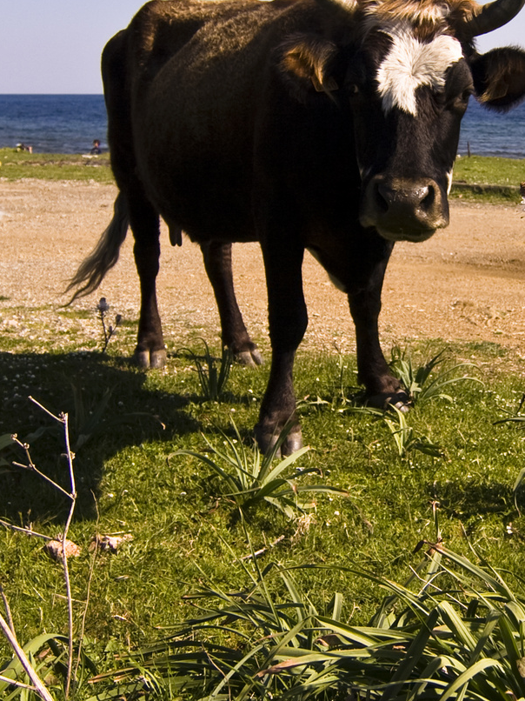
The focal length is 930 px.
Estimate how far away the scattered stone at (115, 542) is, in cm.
432.4
